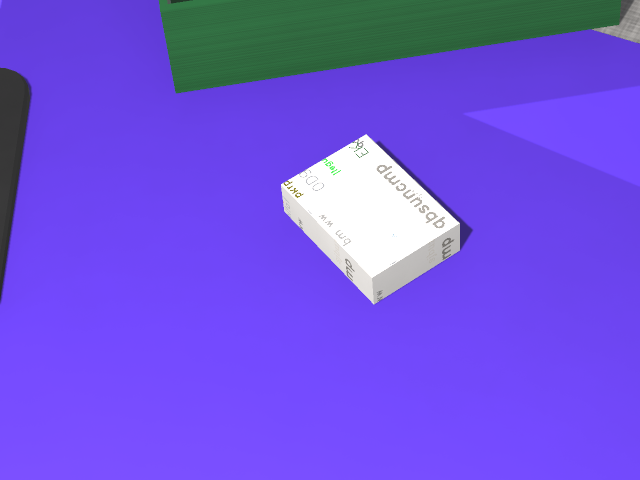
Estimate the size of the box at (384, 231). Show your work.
Physical span ≈ 9.7 cm
Opposite edges: (318, 162), (424, 272)
Span in the image = √((424 - 318)² + (272 - 162)²) = 153 px
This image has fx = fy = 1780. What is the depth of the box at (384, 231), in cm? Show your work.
Distance from the camera = focal length × physical span / span in the image = 1780 × 9.7 / 153 = 112.8 cm
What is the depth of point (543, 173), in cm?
111.2
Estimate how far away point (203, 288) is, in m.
1.073
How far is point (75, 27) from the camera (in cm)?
122.4
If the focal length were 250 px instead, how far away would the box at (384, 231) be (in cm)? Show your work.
Distance from the camera = focal length × physical span / span in the image = 250 × 9.7 / 153 = 15.8 cm
